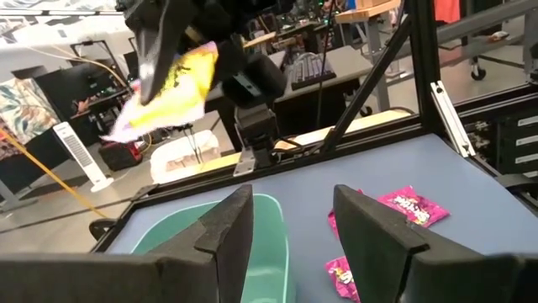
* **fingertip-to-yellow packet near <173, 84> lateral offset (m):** left by 0.08
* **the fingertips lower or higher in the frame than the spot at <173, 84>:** lower
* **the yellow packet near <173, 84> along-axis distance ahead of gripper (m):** 0.09
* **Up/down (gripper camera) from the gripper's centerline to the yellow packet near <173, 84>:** up
